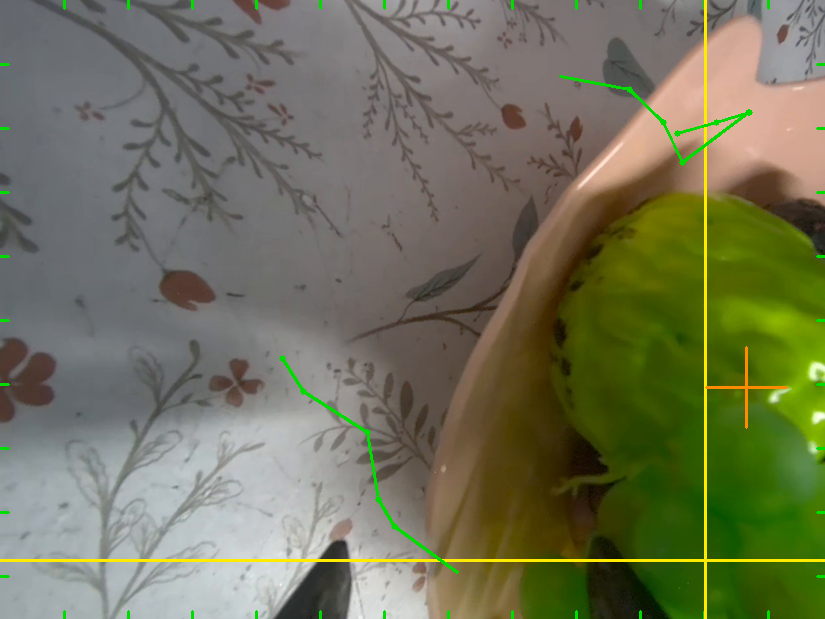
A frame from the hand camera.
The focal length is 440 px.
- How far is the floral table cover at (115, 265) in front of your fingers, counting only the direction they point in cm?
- 3.8 centimetres
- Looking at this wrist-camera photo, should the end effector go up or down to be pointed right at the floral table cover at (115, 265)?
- up
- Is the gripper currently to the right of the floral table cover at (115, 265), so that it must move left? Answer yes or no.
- yes
